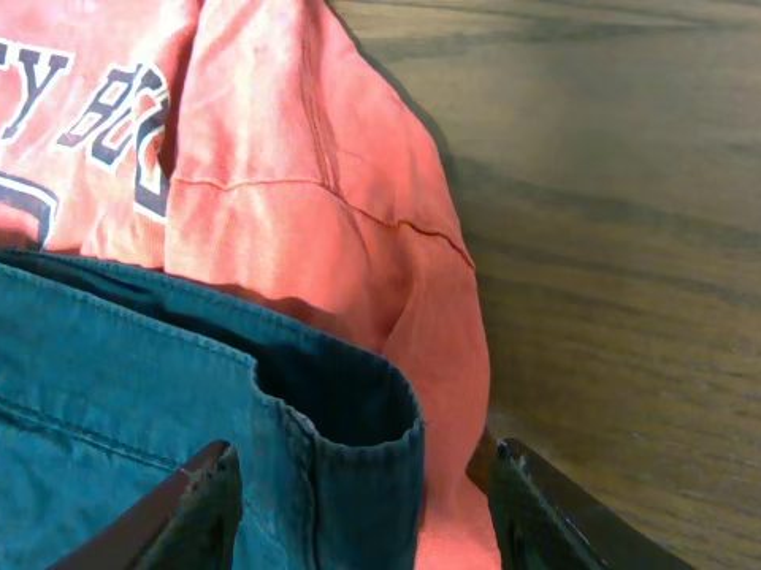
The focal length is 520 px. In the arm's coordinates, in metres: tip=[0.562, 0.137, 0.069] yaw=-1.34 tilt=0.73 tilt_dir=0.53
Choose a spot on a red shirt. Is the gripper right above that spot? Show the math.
Red shirt: at (314, 174)
Going straight down, the gripper lands at: (383, 458)
Offset right in the picture ≈ -0.024 m
Offset up in the picture ≈ 0.078 m
Picture right, in the arm's axes = (cos(yaw), sin(yaw)) = (cos(-1.34), sin(-1.34)) = (0.229, -0.973)
Picture up, in the arm's axes = (-sin(yaw), cos(yaw)) = (0.973, 0.229)
Move = offset right × picture right + offset up × picture up = -0.024 × (0.229, -0.973) + 0.078 × (0.973, 0.229) = (0.070, 0.041) m
New position = tip + move = (0.562, 0.137) + (0.070, 0.041) = (0.632, 0.178) m
Distance to move = √(0.070² + 0.041²) = 0.081 m
Lined up (within 0.02 m)? 0.081 ≥ 0.02, so no
